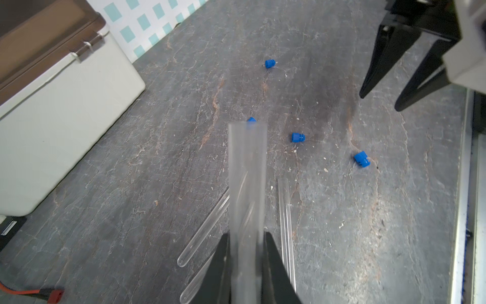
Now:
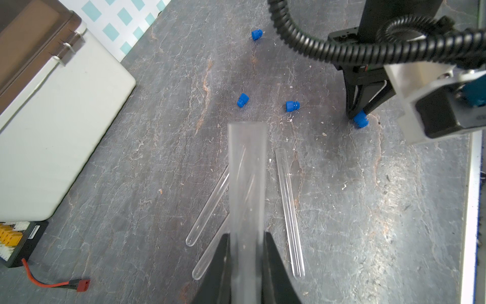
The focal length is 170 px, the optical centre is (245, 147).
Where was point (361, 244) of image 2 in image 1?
[354, 287]
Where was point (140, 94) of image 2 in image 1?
[148, 99]
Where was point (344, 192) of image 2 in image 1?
[341, 230]
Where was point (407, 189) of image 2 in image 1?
[400, 237]
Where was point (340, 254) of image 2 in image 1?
[333, 294]
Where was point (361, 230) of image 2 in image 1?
[355, 272]
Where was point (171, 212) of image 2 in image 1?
[165, 226]
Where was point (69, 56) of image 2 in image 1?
[87, 54]
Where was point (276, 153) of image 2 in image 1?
[278, 181]
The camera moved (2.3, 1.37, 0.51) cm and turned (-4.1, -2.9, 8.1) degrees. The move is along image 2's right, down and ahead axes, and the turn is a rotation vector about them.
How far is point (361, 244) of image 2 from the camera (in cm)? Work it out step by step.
In image 1: (354, 287)
Lens distortion: small, but non-square pixels can throw off triangulation
Depth: about 19.5 cm
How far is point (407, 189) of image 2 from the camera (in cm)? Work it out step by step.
In image 1: (400, 237)
Lens distortion: small, but non-square pixels can throw off triangulation
Depth: about 20.5 cm
